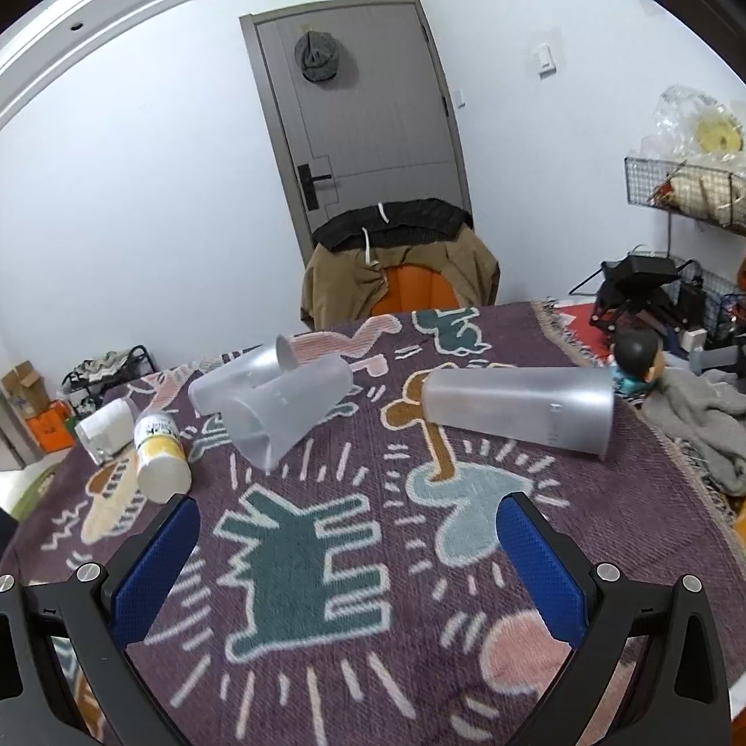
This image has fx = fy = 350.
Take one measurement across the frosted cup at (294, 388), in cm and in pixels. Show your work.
Actual span ≈ 15.5 cm
Edge pixels: (236, 447), (328, 355)
Span in the image = √((328 - 236)² + (447 - 355)²) = 130 px
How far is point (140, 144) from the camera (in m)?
1.201
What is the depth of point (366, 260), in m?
1.016
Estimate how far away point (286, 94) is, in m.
1.177
